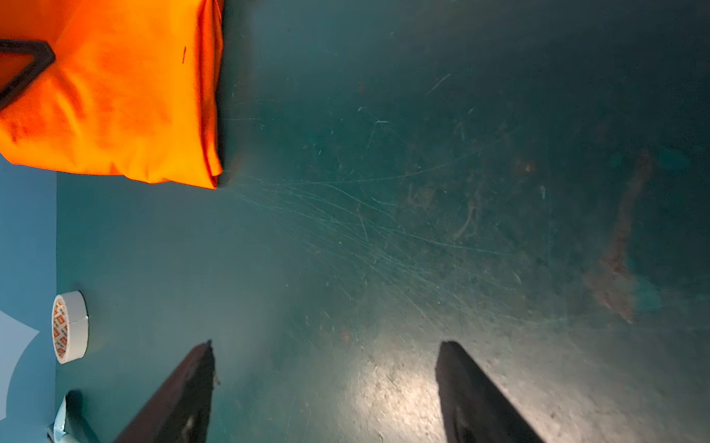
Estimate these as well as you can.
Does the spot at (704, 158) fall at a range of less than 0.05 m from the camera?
no

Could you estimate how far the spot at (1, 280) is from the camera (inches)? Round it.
22 in

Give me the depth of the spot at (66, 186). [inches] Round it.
21 in

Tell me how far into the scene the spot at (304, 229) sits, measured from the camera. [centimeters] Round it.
23 cm

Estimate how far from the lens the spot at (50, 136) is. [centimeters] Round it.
27 cm

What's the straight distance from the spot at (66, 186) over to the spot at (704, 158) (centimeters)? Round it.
74 cm

